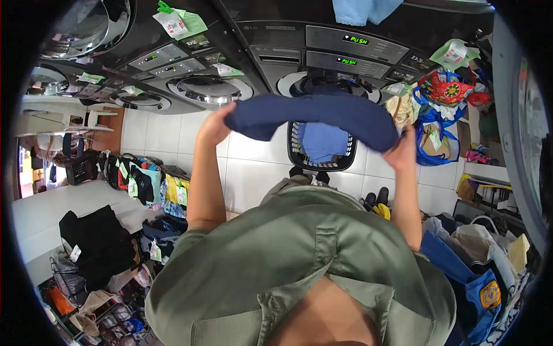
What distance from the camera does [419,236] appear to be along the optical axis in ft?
0.97

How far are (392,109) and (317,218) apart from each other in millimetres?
1001

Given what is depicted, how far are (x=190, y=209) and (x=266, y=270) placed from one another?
0.25 metres

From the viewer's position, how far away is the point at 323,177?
48.78 inches

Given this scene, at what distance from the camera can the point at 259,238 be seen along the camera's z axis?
21.1 centimetres

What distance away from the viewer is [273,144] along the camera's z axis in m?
1.54

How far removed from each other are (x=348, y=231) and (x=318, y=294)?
0.09 metres

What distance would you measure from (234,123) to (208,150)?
0.08m

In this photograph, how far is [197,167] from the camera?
0.35 meters

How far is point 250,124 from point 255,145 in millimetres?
1161

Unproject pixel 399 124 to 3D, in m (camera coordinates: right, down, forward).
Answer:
(0.740, -0.343, 0.913)

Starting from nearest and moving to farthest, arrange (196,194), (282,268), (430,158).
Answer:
(282,268)
(196,194)
(430,158)

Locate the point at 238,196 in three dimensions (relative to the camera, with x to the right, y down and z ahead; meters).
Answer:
(-0.394, 0.152, 1.502)

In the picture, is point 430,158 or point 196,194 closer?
point 196,194

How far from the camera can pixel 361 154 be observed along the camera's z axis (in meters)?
1.34

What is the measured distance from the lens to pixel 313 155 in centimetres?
111.3

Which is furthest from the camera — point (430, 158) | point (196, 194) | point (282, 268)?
point (430, 158)

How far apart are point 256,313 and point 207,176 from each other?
0.30 meters

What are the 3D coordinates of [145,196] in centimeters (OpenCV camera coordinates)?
(-104.7, 13.4, 103.8)

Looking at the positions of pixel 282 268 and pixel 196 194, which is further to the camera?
pixel 196 194

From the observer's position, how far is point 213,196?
1.190ft

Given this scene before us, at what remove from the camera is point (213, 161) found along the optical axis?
0.38 m
